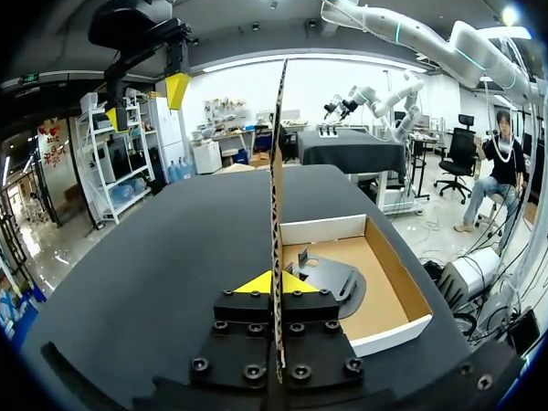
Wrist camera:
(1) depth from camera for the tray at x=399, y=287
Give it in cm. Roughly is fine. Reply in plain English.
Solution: Seen from the camera, the tray at x=399, y=287 lies at a depth of 17 cm.
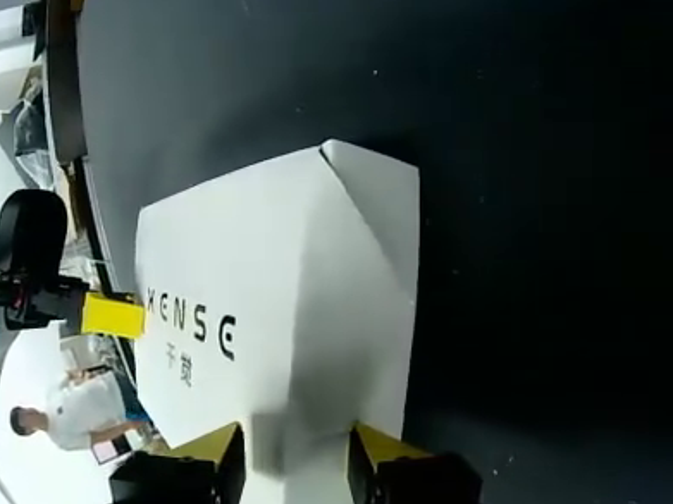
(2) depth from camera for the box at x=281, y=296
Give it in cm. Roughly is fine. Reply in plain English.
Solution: Seen from the camera, the box at x=281, y=296 lies at a depth of 10 cm.
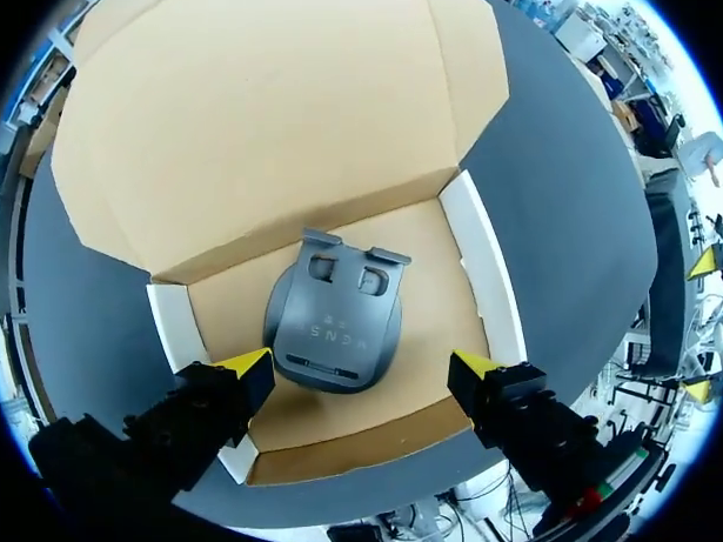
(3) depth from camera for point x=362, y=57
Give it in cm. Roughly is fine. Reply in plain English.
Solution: Seen from the camera, point x=362, y=57 lies at a depth of 8 cm.
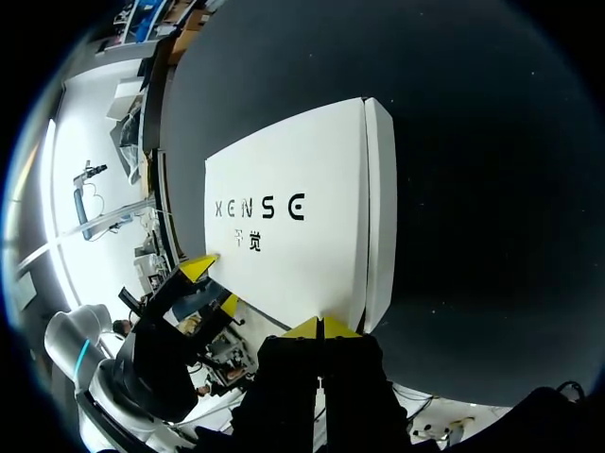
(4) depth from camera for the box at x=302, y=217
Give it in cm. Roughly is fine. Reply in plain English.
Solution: Seen from the camera, the box at x=302, y=217 lies at a depth of 11 cm.
